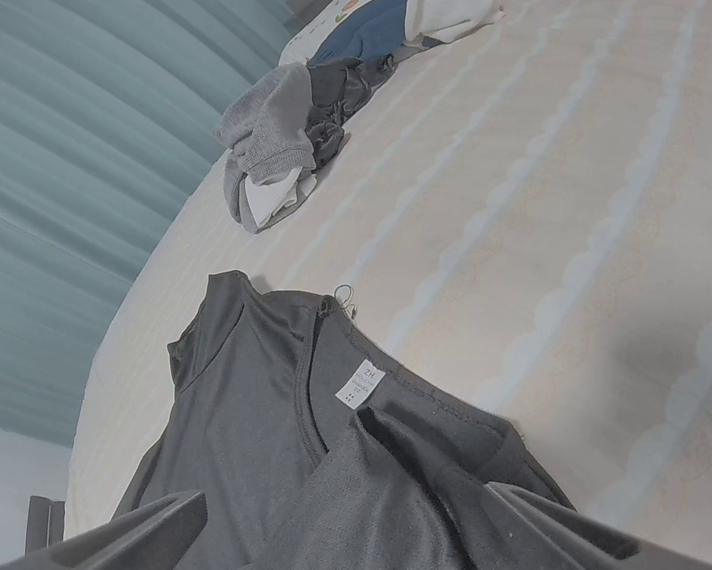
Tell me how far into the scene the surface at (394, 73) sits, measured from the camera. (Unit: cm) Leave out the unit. 45.3
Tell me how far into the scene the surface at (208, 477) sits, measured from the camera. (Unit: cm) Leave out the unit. 22.7
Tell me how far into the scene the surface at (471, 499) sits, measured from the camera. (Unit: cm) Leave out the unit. 11.3
